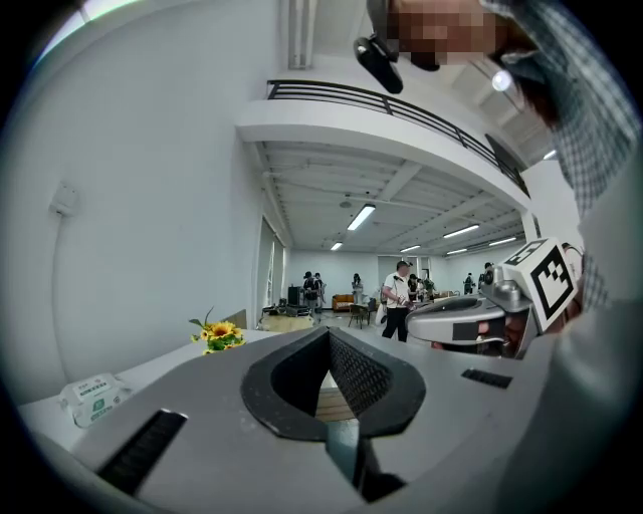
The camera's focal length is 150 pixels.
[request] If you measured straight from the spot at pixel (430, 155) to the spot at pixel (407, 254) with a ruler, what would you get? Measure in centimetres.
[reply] about 389.5 centimetres
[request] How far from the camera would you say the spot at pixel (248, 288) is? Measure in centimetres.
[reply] about 176.3 centimetres
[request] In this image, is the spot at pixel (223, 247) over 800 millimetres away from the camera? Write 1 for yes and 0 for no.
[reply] 1
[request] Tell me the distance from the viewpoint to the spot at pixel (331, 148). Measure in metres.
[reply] about 1.615 metres
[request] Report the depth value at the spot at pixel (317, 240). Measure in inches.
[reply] about 197.1 inches
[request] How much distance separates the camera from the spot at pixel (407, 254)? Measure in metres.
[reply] about 4.661 metres
